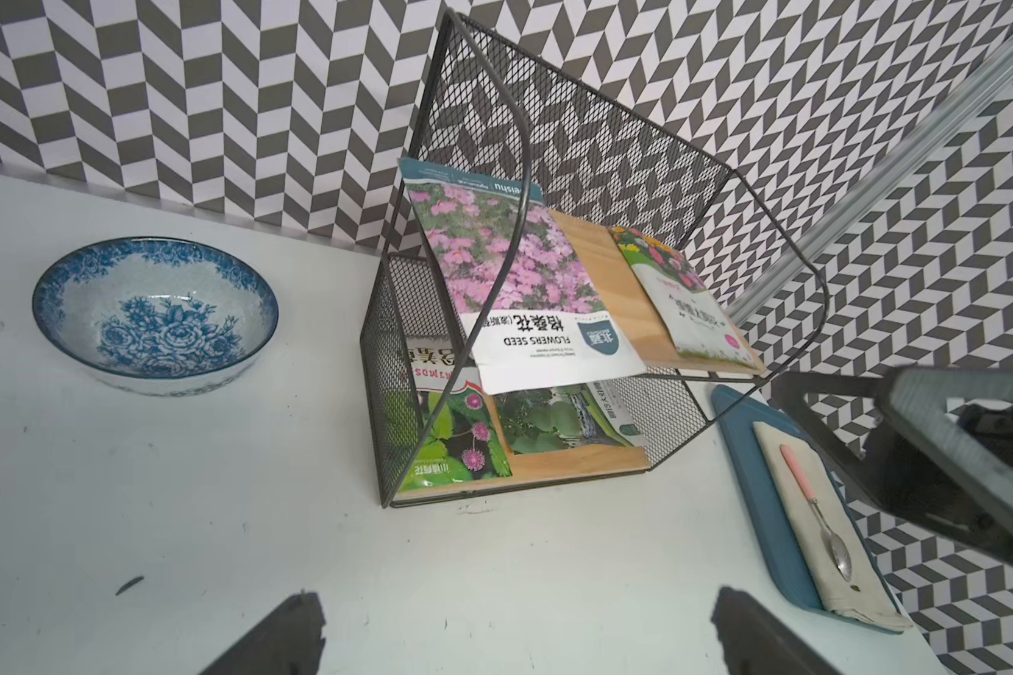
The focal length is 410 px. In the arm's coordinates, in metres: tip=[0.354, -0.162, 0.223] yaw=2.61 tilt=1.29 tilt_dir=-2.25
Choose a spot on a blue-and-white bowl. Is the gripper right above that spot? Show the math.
Blue-and-white bowl: pixel (154, 309)
Where the gripper would land: below the picture
Offset right in the picture ≈ -0.181 m
Offset up in the picture ≈ 0.201 m
Picture right, in the arm's axes = (cos(yaw), sin(yaw)) = (cos(2.61), sin(2.61)) = (-0.862, 0.507)
Picture up, in the arm's axes = (-sin(yaw), cos(yaw)) = (-0.507, -0.862)
Move = offset right × picture right + offset up × picture up = -0.181 × (-0.862, 0.507) + 0.201 × (-0.507, -0.862) = (0.054, -0.265) m
Goal = tip + move = (0.354, -0.162) + (0.054, -0.265) = (0.408, -0.427) m
Distance to move = √(0.054² + (-0.265)²) = 0.270 m
Lined up (within 0.02 m)? 0.270 ≥ 0.02, so no
